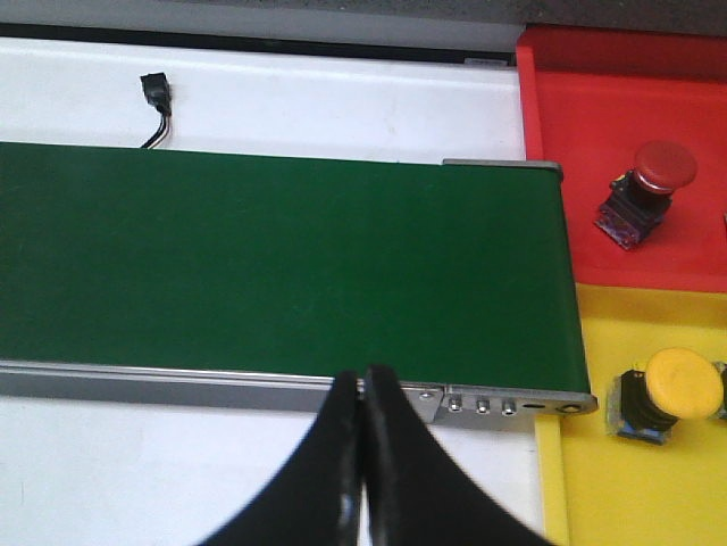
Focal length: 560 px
Panning which way, left or right, would bring the yellow mushroom-cap button near <685, 387> through the centre of the view before it exits?
[a] left
[b] right
b
To move the yellow tray near <617, 489> toward the middle of the image, do I slide it left or right?
[a] right
[b] left
b
Tapping the yellow tray near <617, 489> on its right edge sends it which way, away from the centre or toward the centre of the image?
[a] toward the centre
[b] away from the centre
a
Sliding the camera sideways to get the yellow mushroom-cap button near <685, 387> out of the shot quickest, which way should it move, left or right?
[a] right
[b] left
b
